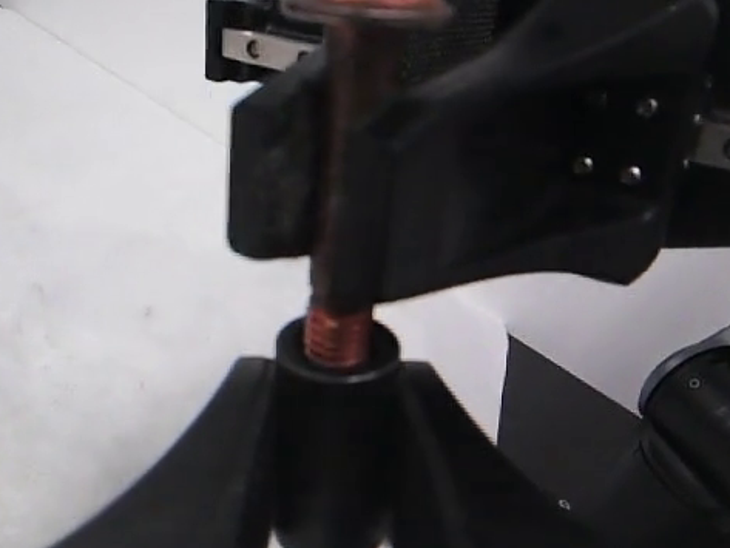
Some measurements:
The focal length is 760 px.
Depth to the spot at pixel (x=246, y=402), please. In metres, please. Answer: In this image, the depth of the spot at pixel (x=246, y=402) is roughly 0.100 metres.
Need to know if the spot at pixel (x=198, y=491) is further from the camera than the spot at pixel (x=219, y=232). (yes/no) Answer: no
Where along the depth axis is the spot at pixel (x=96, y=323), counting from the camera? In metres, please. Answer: The spot at pixel (x=96, y=323) lies at roughly 0.432 metres from the camera.
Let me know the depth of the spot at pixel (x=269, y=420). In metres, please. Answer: The spot at pixel (x=269, y=420) has a depth from the camera of 0.103 metres.
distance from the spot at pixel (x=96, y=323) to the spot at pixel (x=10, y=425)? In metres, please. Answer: The actual distance between the spot at pixel (x=96, y=323) and the spot at pixel (x=10, y=425) is close to 0.095 metres.
